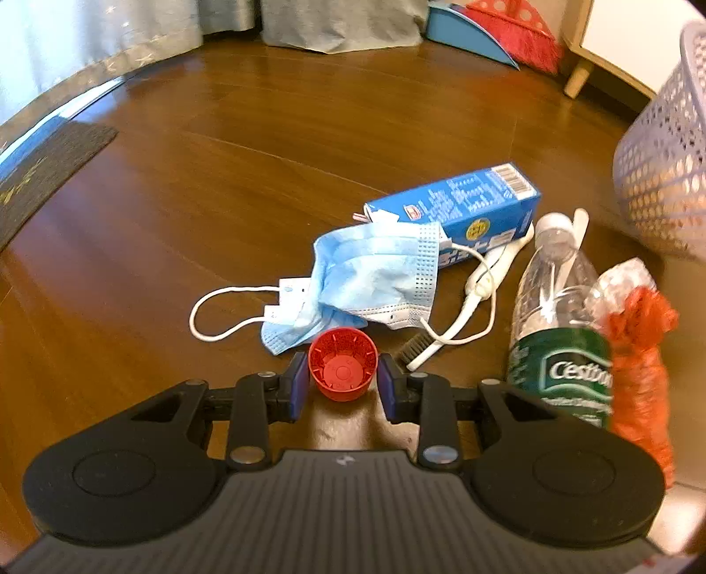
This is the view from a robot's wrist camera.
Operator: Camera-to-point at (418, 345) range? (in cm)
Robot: 20 centimetres.
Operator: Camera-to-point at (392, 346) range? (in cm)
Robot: 21 centimetres.
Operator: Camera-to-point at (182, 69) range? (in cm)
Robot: 52 centimetres.
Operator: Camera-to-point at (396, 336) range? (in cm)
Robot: 21 centimetres.
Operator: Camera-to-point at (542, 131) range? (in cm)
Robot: 39 centimetres.
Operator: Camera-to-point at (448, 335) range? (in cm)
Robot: 20 centimetres.
